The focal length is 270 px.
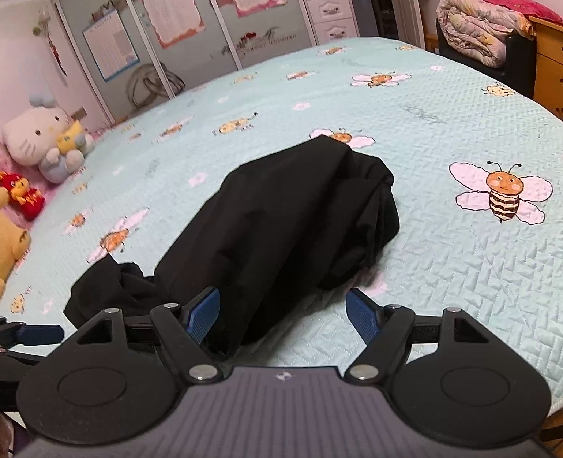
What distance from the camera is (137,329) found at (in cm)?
8.0

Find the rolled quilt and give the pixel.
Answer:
(478, 29)

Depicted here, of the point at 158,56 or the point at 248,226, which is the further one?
the point at 158,56

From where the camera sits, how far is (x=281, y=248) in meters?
0.22

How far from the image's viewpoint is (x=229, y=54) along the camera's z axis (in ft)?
6.34

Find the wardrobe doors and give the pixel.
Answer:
[145, 44]

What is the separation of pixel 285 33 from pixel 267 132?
183.5 cm

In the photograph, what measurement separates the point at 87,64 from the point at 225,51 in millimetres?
1346

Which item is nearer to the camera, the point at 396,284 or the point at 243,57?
the point at 396,284

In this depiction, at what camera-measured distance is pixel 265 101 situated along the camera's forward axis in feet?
2.62

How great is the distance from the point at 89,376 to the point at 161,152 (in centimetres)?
84.3

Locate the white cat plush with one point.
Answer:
(43, 139)

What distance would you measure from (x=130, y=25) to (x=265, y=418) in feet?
8.81

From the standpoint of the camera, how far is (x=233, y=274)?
0.715ft

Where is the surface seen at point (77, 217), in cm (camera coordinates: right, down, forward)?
(-64.9, -3.5, 69.5)

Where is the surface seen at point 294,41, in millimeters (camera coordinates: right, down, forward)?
(100, -1561, 1889)

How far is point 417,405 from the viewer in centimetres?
4.4

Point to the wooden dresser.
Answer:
(555, 66)

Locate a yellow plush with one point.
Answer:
[6,245]

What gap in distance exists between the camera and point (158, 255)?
0.43 meters

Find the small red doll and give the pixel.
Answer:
[23,199]

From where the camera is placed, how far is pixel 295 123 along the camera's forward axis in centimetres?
61.6

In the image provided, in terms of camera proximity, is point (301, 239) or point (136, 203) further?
point (136, 203)
